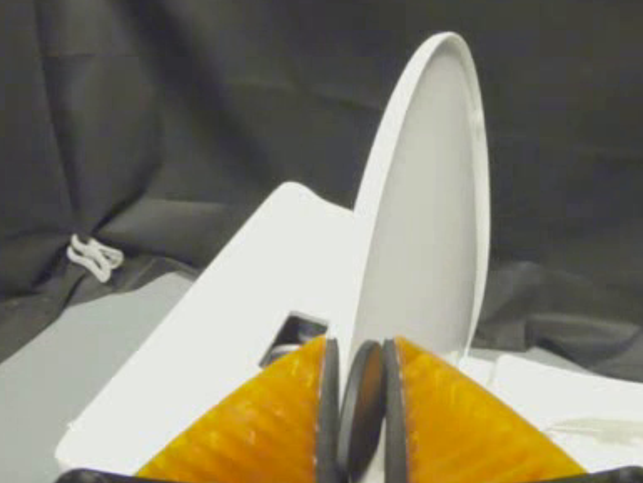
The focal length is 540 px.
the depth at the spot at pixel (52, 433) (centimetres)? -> About 91.9 centimetres.
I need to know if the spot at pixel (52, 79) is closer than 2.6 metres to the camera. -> Yep
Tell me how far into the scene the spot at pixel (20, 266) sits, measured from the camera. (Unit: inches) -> 48.0 inches from the camera.
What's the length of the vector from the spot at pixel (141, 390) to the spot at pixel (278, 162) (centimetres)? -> Roughly 85.8 centimetres.
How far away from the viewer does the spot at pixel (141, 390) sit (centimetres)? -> 33.7 centimetres from the camera.
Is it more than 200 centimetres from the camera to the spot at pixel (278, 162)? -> Nope
